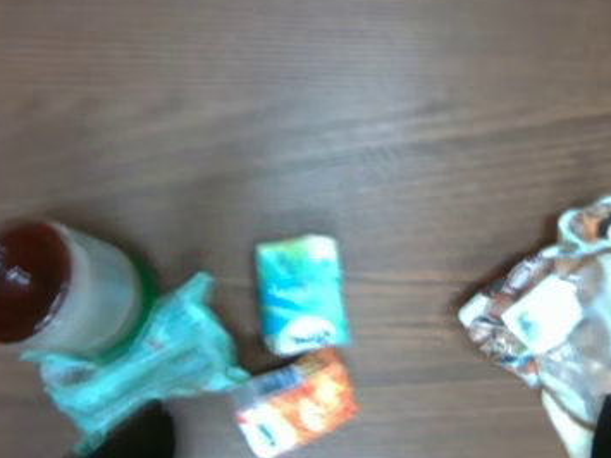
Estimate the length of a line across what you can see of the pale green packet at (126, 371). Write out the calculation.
Physical span: about 10.9 cm
Edge pixels: (55, 404), (222, 327)
Span in pixels = sqrt((222 - 55)^2 + (404 - 327)^2) = 184 px
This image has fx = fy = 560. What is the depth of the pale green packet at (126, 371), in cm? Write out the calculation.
Distance from the camera = focal length * physical span / span in pixels = 560 * 10.9 / 184 = 33.2 cm
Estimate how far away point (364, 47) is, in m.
0.39
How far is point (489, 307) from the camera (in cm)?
38.8
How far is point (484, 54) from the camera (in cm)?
40.7
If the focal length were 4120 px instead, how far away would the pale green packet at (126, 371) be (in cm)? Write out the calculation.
Distance from the camera = focal length * physical span / span in pixels = 4120 * 10.9 / 184 = 244.1 cm
